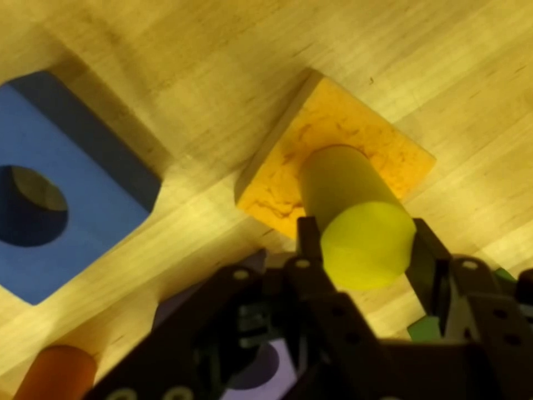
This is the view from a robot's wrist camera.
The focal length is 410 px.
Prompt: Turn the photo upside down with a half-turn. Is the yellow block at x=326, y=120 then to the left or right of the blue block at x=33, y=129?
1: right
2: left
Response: 2

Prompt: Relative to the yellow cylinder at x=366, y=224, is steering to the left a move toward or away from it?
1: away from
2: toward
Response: 1

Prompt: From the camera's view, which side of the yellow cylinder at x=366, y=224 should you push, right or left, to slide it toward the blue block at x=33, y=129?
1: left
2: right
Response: 2

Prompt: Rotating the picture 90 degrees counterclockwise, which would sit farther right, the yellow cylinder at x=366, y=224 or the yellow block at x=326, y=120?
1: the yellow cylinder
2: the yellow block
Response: 1

